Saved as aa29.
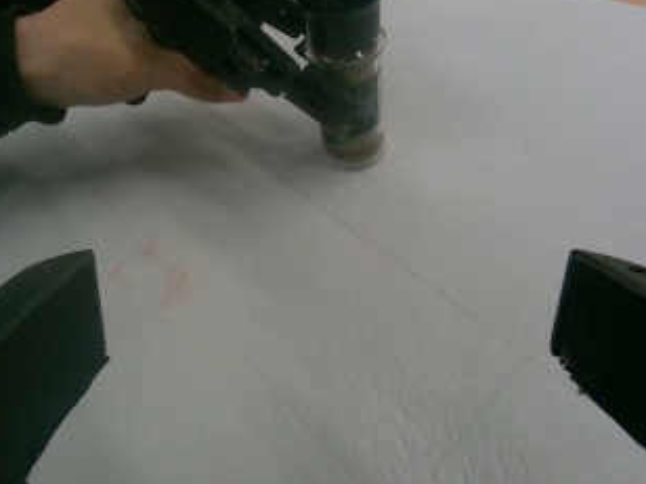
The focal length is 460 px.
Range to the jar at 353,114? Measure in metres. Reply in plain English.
Relative to the camera, the jar at 353,114 sits at a depth of 0.253 m.
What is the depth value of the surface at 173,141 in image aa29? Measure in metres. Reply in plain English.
The surface at 173,141 in image aa29 sits 0.322 m from the camera.
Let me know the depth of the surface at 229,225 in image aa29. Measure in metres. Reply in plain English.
The surface at 229,225 in image aa29 lies at roughly 0.273 m from the camera.
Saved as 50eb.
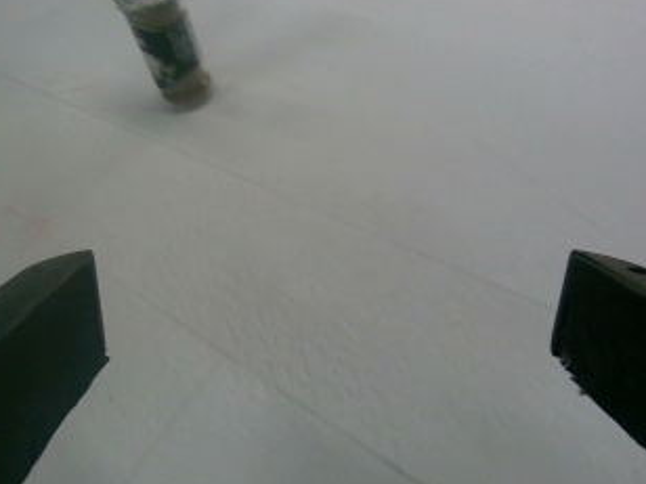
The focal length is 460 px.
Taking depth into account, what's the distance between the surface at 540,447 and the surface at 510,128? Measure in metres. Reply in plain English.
The distance of the surface at 540,447 from the surface at 510,128 is about 0.175 m.
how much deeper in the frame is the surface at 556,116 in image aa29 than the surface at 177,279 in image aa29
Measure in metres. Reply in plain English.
From the camera, the surface at 556,116 in image aa29 is more distant than the surface at 177,279 in image aa29 by 0.049 m.
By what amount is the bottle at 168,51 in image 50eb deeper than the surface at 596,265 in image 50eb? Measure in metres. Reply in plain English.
Taking the surface at 596,265 in image 50eb as the reference, the bottle at 168,51 in image 50eb is farther away by 0.195 m.
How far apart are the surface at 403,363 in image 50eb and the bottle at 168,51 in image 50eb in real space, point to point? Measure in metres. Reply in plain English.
Measured in 3D, the distance from the surface at 403,363 in image 50eb to the bottle at 168,51 in image 50eb is 0.232 m.
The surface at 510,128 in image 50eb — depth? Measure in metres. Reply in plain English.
The camera is separated from the surface at 510,128 in image 50eb by 0.275 m.
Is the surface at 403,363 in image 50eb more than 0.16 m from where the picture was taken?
Yes.
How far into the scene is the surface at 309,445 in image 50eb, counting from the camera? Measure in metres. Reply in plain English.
The z-distance from the camera to the surface at 309,445 in image 50eb is 0.184 m.
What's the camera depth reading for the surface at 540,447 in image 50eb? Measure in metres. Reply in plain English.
The camera is separated from the surface at 540,447 in image 50eb by 0.178 m.
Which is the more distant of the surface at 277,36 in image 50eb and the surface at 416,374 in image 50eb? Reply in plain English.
Checking the surface at 277,36 in image 50eb against the surface at 416,374 in image 50eb, the farther from the camera turns out to be the surface at 277,36 in image 50eb.
